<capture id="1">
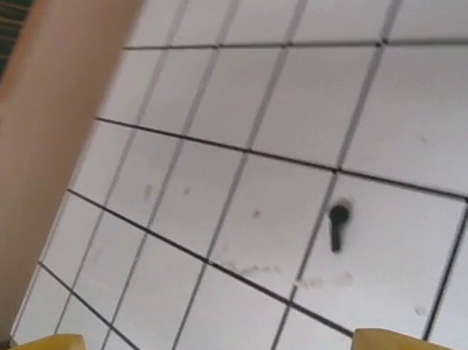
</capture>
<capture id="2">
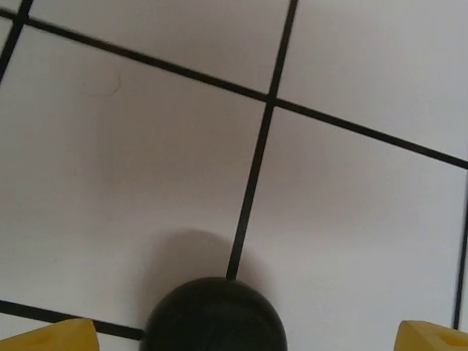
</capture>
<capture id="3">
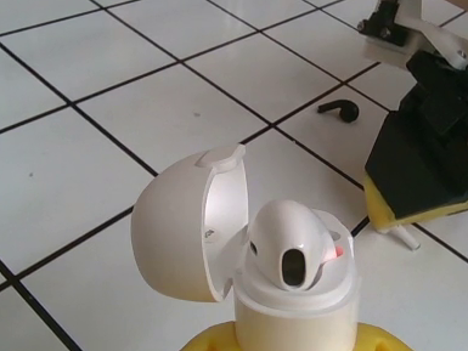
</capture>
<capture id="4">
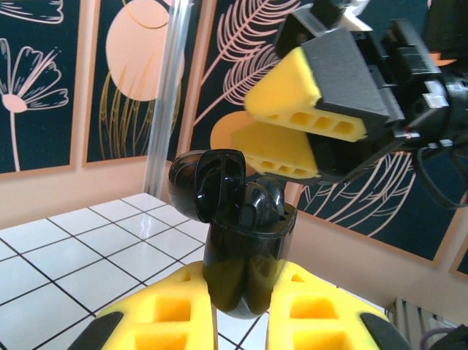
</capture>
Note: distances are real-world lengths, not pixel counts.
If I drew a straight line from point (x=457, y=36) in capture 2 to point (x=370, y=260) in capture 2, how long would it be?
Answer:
about 12.1 cm
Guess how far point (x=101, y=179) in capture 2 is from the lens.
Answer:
about 14.5 cm
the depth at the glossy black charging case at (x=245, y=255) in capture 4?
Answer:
about 6.9 cm
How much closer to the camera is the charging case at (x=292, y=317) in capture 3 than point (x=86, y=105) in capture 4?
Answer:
58.4 cm
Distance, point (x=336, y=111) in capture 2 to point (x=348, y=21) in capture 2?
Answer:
about 4.5 cm
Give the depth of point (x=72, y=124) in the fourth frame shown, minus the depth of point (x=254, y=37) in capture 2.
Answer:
46.9 cm
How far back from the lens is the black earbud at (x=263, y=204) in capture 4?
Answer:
about 7.4 cm
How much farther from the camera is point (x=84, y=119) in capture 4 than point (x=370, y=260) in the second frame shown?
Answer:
50.1 cm
